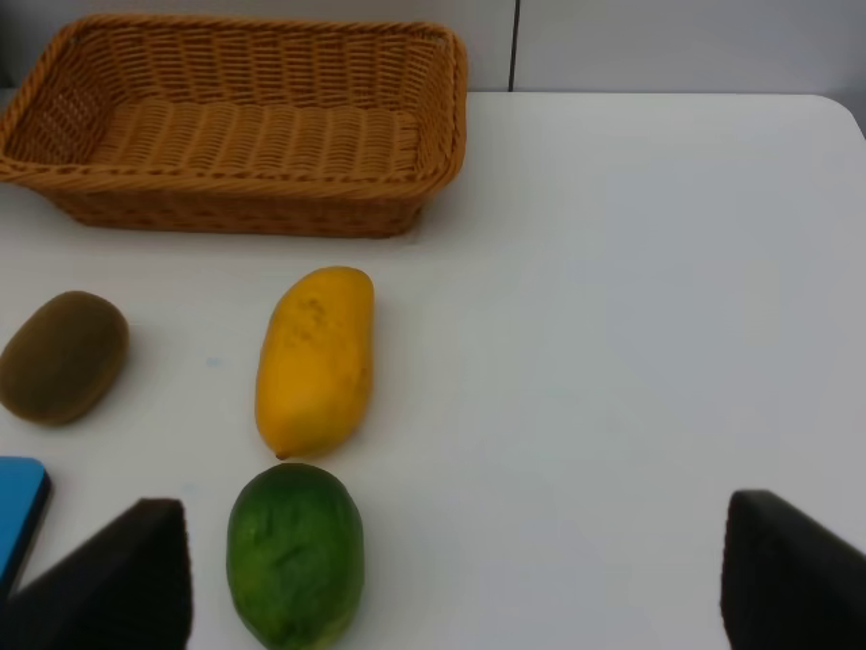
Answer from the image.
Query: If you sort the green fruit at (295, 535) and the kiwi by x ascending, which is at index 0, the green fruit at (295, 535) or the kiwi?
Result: the kiwi
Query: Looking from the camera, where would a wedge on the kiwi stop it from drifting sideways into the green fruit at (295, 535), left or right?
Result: right
